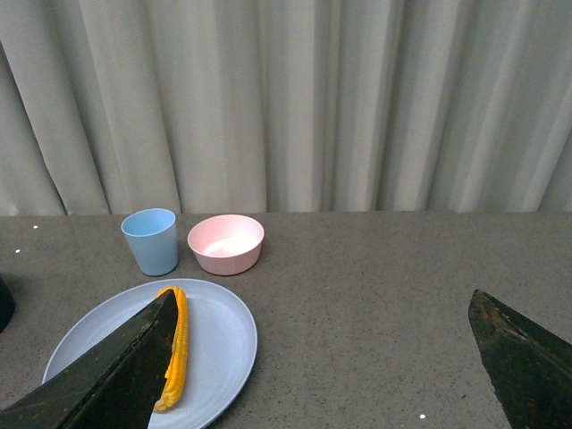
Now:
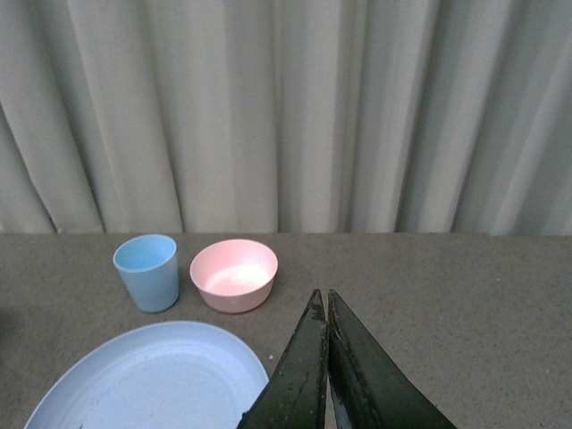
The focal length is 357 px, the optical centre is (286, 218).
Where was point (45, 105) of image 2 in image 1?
[59, 98]
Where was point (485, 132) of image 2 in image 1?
[449, 119]
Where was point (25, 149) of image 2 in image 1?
[41, 137]
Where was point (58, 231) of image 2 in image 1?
[68, 213]
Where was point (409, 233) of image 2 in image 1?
[384, 211]
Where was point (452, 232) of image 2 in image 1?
[424, 210]
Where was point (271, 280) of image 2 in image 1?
[259, 244]
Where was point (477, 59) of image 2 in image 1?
[436, 54]
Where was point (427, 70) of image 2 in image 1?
[394, 64]
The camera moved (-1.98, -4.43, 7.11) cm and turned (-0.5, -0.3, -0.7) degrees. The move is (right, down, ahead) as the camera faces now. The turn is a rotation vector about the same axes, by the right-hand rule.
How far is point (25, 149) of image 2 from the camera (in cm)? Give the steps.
Match in image 1: (41, 137)
Lens distortion: small
Without the rotation = (41, 137) rotated by (0.5, 0.3, 0.7) degrees = (44, 131)
Parallax in x = 44 - 25 = 19 px
Pixels from centre = 44 - 286 = -242 px
Depth = (focal length * move right - pixels from centre * move ahead) / parallax = (357 * (-1.98) - (-242) * 7.11) / 19 = (-706.86 - (-1720.62)) / 19 = 1013.76 / 19 = 53.4 cm
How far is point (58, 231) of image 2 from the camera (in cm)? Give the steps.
Match in image 1: (68, 213)
Lens distortion: small
Without the rotation = (68, 213) rotated by (0.5, 0.3, 0.7) degrees = (71, 207)
Parallax in y = 207 - 231 = -24 px
Pixels from centre = 207 - 218 = -11 px
Depth = (focal length * move down - pixels from centre * move ahead) / parallax = (357 * (-4.43) - (-11) * 7.11) / (-24) = (-1581.51 - (-78.21)) / (-24) = -1503.3 / (-24) = 62.6 cm
